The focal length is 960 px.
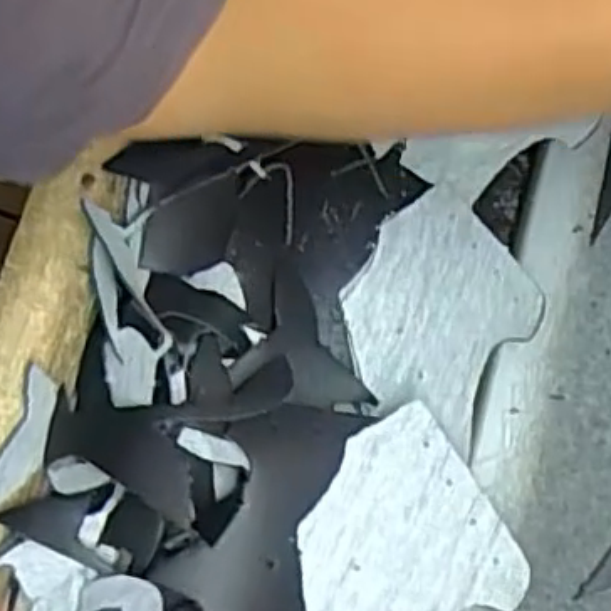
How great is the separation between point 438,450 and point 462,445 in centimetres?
1.2

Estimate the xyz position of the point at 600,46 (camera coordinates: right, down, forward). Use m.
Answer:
(0.092, -0.081, 0.294)

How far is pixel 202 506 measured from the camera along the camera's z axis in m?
0.44

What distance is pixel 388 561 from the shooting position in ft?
1.41

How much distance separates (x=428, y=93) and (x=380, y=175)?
0.606ft

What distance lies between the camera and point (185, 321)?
1.463ft

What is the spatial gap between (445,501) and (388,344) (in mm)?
86

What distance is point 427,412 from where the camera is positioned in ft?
1.47

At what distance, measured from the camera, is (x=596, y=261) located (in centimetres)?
46.4

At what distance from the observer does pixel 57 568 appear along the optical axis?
43.0cm

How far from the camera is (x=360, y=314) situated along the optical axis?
486 mm

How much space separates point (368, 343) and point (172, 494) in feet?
0.42

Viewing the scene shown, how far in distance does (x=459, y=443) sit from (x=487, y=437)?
0.048ft

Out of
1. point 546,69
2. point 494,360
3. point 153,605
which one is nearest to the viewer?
point 546,69

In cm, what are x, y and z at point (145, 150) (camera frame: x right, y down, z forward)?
(-7.3, -7.1, 44.0)

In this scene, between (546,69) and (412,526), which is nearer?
(546,69)

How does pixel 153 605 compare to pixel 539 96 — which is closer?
pixel 539 96

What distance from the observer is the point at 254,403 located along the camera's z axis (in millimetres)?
440

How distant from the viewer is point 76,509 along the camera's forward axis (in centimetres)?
42.9

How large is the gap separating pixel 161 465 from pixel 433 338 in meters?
0.15

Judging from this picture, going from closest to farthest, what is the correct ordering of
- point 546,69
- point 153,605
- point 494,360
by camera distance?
point 546,69
point 153,605
point 494,360

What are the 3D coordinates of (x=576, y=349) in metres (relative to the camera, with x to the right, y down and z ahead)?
(0.130, 0.021, 0.453)

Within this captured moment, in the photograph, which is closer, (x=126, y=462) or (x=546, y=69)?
(x=546, y=69)
